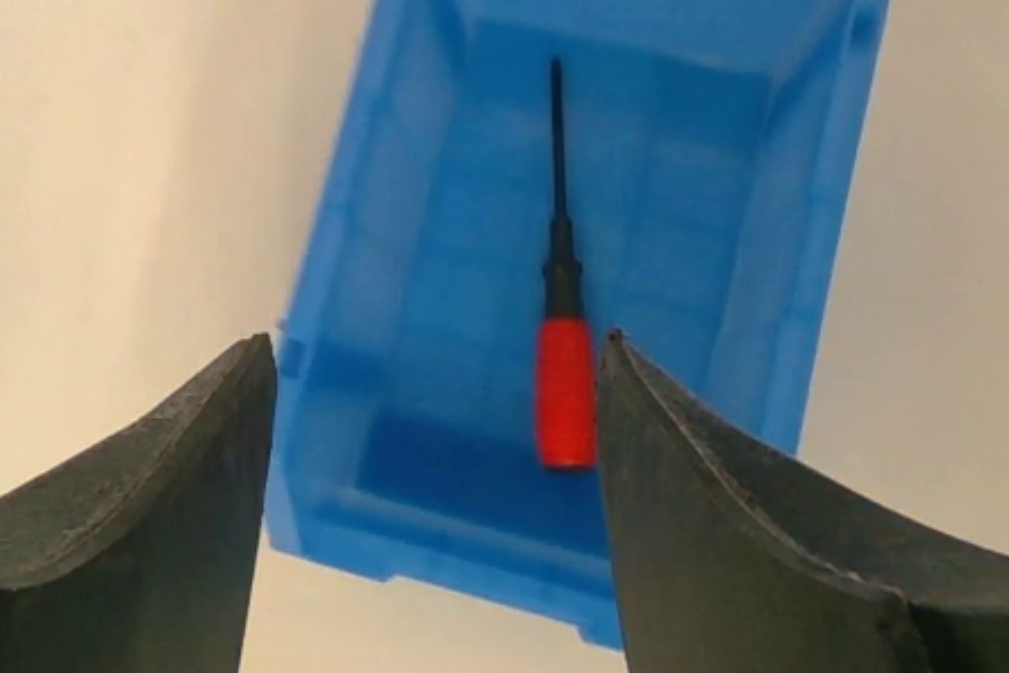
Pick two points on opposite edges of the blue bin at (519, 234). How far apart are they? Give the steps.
Actual size ≈ 14.9 cm
Endpoints: (323, 194), (827, 297)
Size in pixels = √((827 - 323)² + (297 - 194)²) = 514 px
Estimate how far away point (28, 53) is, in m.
0.44
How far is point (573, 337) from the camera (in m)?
0.37
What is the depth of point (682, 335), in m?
0.39
